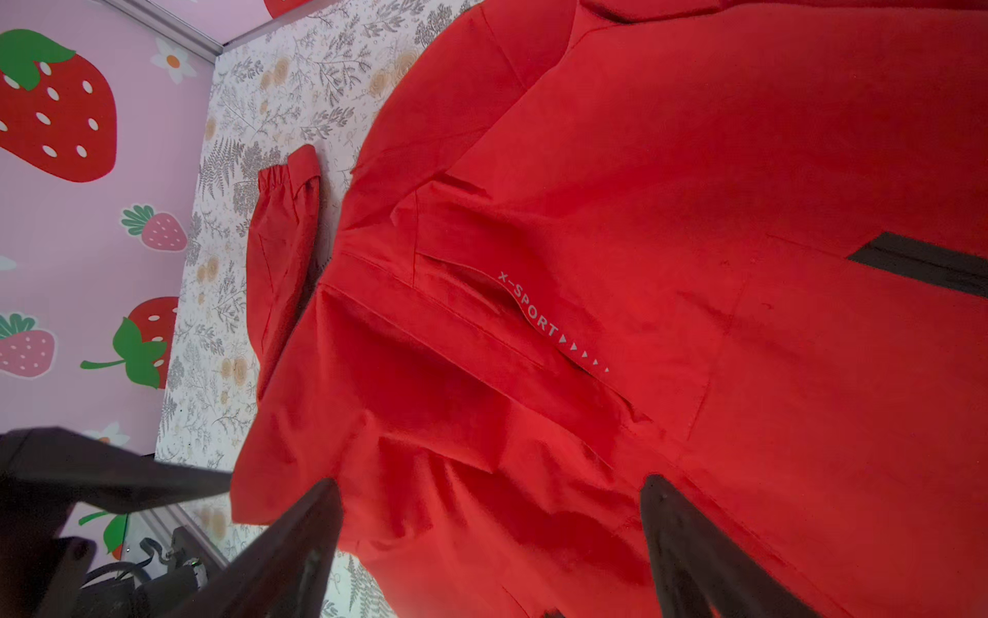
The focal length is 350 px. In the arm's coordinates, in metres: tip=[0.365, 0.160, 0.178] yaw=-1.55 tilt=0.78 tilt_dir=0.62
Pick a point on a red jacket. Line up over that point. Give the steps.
Red jacket: at (595, 307)
Where the gripper would land: (596, 429)
Error right in the image ≈ 0.002 m
Error up in the image ≈ 0.069 m
Image right, in the arm's axes = (cos(yaw), sin(yaw)) = (cos(-1.55), sin(-1.55)) = (0.021, -1.000)
Image up, in the arm's axes = (-sin(yaw), cos(yaw)) = (1.000, 0.021)
Move = error right × image right + error up × image up = 0.002 × (0.021, -1.000) + 0.069 × (1.000, 0.021) = (0.069, -0.001) m
Target = tip + move = (0.365, 0.160) + (0.069, -0.001) = (0.434, 0.159) m
Length of the move = √(0.069² + (-0.001)²) = 0.069 m
Lined up before the move (within 0.02 m)? 0.069 ≥ 0.02, so no
